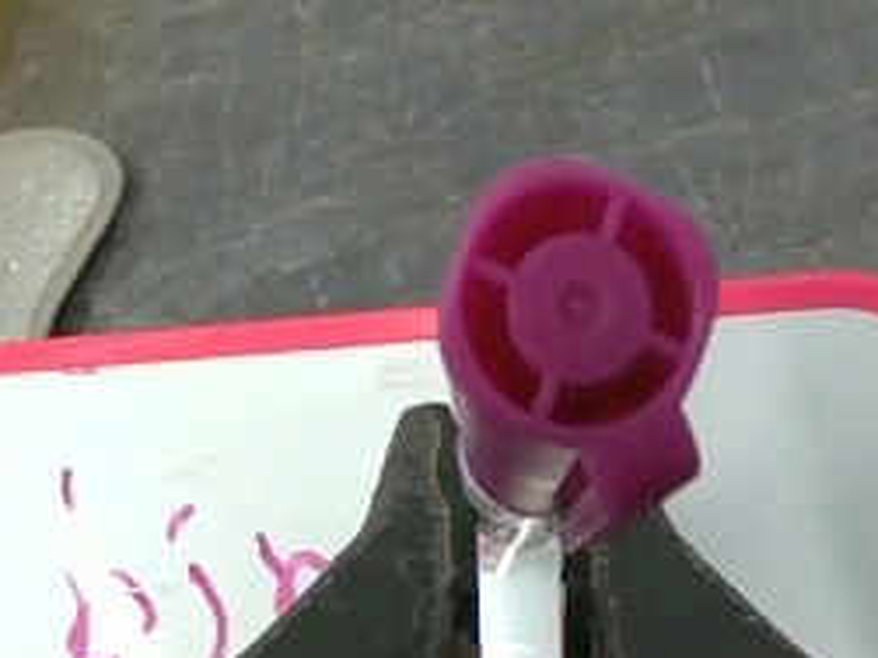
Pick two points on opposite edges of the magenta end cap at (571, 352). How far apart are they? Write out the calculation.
Real size ≈ 1.2 cm
Edges: (440, 339), (698, 366)
Apparent size = sqrt((698 - 440)^2 + (366 - 339)^2) = 259 px
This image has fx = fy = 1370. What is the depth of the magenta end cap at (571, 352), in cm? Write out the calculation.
Depth = focal length * real size / apparent size = 1370 * 1.2 / 259 = 6.3 cm
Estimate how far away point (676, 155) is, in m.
0.451
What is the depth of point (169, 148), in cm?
52.8
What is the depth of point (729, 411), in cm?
21.1
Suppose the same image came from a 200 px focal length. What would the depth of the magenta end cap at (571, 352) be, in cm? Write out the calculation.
Depth = focal length * real size / apparent size = 200 * 1.2 / 259 = 0.9 cm
